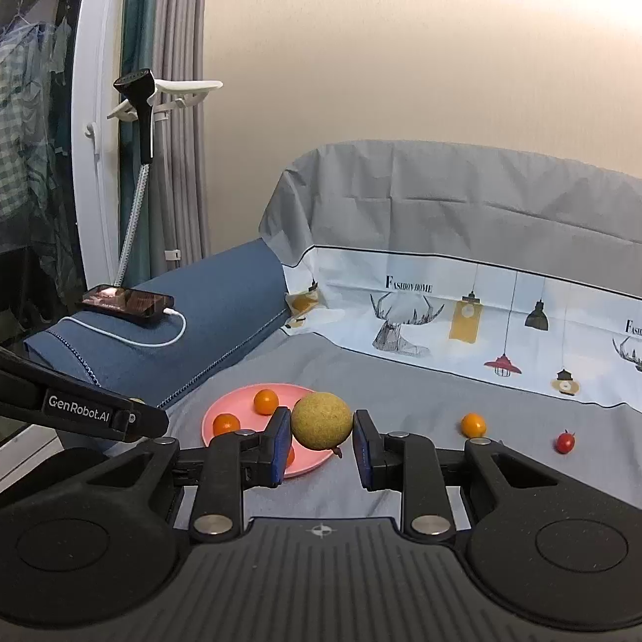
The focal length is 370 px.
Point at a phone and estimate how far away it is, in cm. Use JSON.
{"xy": [138, 306], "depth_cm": 50.6}
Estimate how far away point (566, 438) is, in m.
0.463
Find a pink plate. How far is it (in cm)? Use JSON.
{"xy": [237, 402], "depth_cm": 56.6}
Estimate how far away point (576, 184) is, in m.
0.650
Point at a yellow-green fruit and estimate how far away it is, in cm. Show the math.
Position in the image: (322, 420)
Edge pixels: (321, 392), (321, 450)
Size in the image = 450 - 392 = 58 px
Physical size: about 2.2 cm
Depth = focal length * physical size / size in the image = 370 * 2.2 / 58 = 14.0 cm
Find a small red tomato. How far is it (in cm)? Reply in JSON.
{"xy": [563, 444], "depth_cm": 46.0}
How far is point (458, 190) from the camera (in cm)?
74.7
